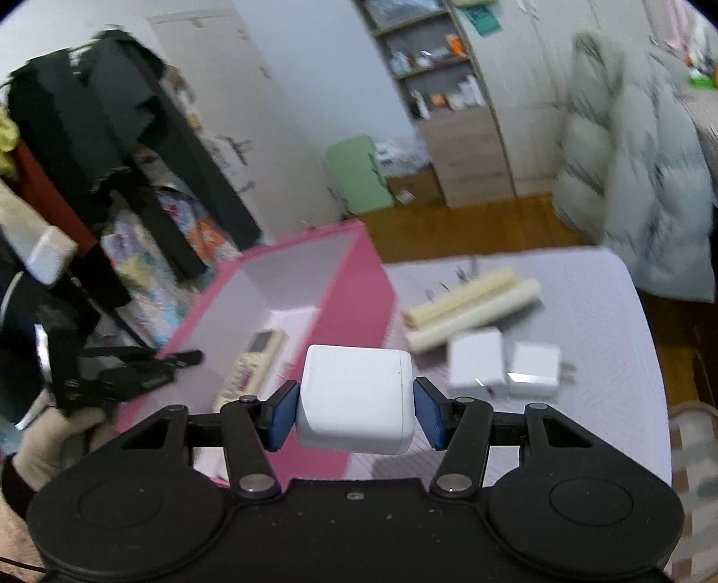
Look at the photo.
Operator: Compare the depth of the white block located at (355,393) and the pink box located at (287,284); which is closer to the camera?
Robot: The white block sits closer.
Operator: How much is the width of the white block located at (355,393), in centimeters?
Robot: About 4.5 cm, judging by the image.
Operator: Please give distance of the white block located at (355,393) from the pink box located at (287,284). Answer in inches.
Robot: Best guess: 13.4 in.
